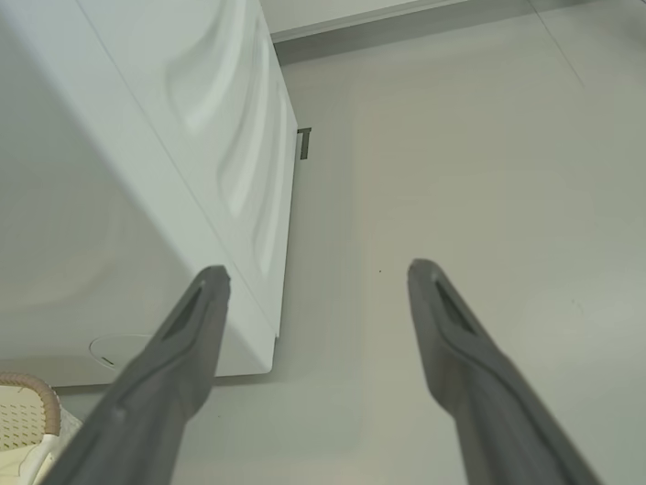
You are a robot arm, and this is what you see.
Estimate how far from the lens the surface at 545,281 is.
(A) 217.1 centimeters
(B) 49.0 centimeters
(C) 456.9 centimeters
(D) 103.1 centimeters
(B) 49.0 centimeters
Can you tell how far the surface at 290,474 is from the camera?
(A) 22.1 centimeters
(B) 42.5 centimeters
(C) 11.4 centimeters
(B) 42.5 centimeters
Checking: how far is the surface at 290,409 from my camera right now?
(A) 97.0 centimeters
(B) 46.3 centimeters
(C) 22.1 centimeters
(B) 46.3 centimeters
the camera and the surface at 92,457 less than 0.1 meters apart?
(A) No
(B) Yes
(B) Yes
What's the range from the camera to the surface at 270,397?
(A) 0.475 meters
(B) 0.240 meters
(A) 0.475 meters
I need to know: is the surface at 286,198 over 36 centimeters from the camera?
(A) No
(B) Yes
(B) Yes
